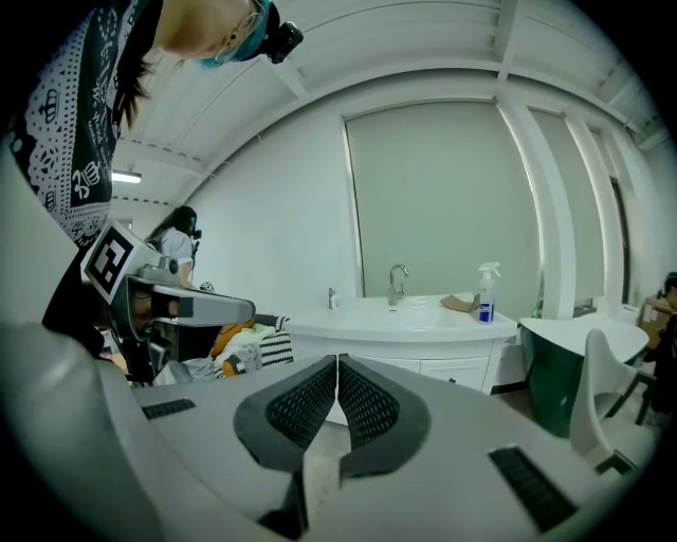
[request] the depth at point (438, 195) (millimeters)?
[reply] About 1018 mm.
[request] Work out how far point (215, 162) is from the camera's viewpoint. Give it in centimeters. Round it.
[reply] About 164 cm.
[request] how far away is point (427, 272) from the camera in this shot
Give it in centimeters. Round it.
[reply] About 110 cm.
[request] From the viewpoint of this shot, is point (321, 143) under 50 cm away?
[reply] Nope.
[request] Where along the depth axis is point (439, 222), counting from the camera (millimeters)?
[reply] About 1037 mm.
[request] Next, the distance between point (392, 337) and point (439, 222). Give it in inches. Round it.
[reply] About 38 in.
